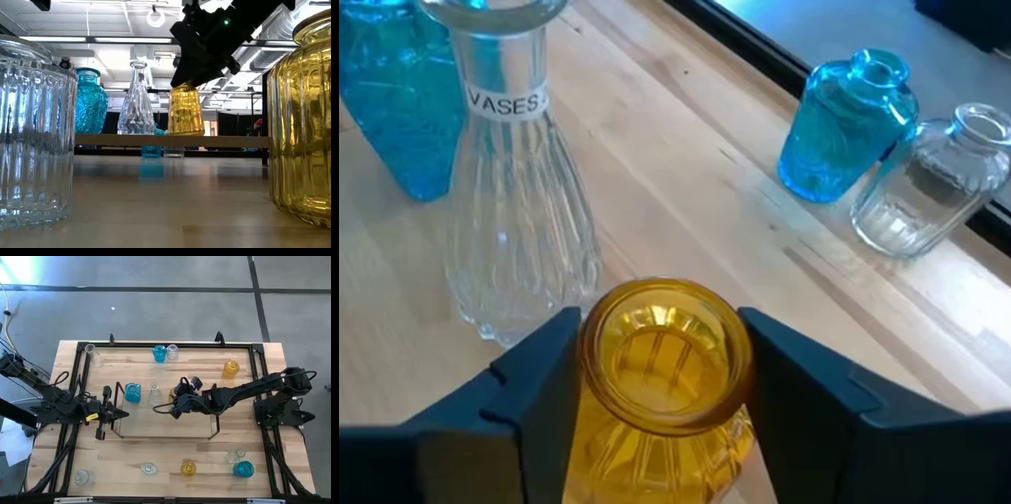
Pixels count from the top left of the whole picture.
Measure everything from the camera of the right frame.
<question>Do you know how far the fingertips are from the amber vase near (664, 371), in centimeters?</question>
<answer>1.0 cm</answer>
